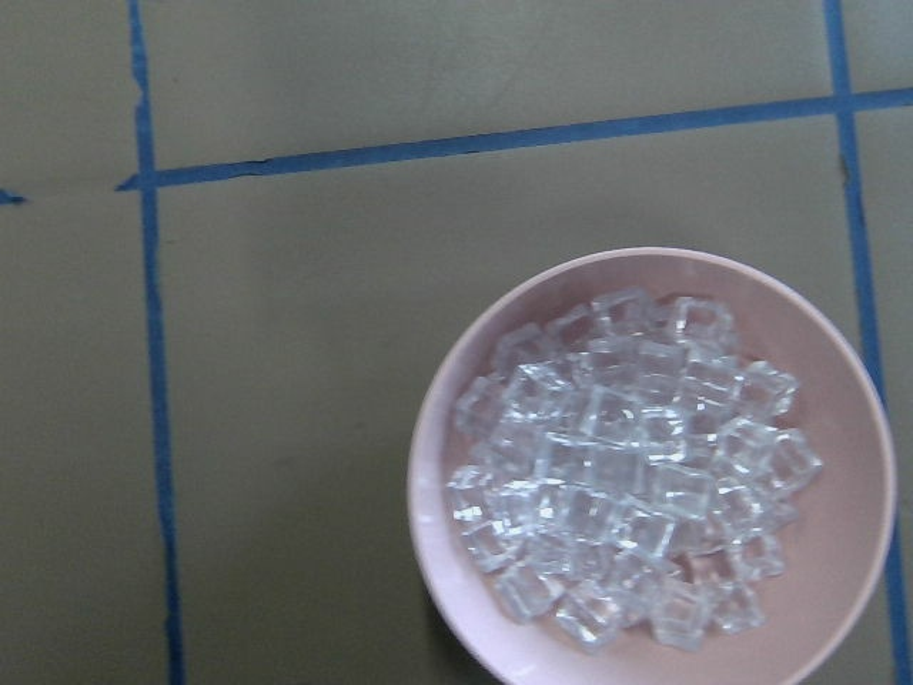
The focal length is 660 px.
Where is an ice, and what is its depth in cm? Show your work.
Position in the image: (528, 592)
Edge pixels: (506, 569), (546, 610)
Apparent size = √((546 - 506)² + (610 - 569)²) = 57 px
Real size ≈ 2.8 cm
Depth = focal length · real size / apparent size = 660 · 2.8 / 57 = 32.4 cm
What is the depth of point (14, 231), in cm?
37.7
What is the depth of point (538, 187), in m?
0.374
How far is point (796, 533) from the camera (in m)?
0.309
